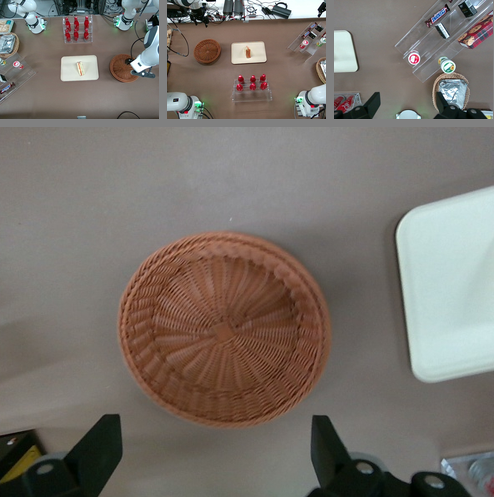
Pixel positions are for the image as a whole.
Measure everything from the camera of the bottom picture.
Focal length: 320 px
From this vantage point, how far off is the tray seen at 453,291? In millimeters, please. 467 mm
What's the camera depth reading for the basket seen at 224,326? In millimeters, please. 485 mm
Is point 167,158 in front of point 170,491, as seen from the camera? yes
What's the distance to point 370,251 from the camera position? In millimeters, please. 454 mm
